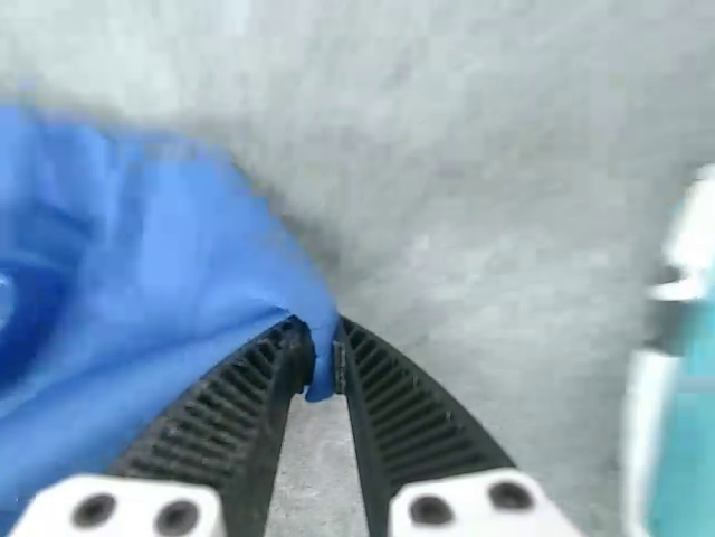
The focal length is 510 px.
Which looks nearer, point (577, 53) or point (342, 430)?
point (577, 53)

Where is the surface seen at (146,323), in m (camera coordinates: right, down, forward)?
(-0.072, 0.021, 0.179)

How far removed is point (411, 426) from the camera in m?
0.094

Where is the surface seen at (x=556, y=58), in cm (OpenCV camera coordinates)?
(6.6, -6.5, 16.2)

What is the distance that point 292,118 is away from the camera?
0.568 feet

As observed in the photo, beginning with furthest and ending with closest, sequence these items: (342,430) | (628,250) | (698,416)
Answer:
1. (342,430)
2. (628,250)
3. (698,416)

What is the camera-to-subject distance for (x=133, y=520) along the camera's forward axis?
0.070 metres

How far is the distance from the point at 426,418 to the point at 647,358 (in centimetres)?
13.4

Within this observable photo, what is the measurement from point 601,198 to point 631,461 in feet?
0.356

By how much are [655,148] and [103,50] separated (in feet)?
0.612

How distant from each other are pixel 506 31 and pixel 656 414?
14.5 cm

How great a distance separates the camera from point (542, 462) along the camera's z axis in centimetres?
21.0

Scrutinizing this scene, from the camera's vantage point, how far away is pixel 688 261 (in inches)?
6.60

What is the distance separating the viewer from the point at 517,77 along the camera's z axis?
16.5 cm

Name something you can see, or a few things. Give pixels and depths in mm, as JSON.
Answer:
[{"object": "blue shirt", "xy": [135, 290], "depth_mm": 178}]

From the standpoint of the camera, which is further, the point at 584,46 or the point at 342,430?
the point at 342,430

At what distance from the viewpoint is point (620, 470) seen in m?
0.210

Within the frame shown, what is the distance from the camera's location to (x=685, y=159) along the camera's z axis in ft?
0.558
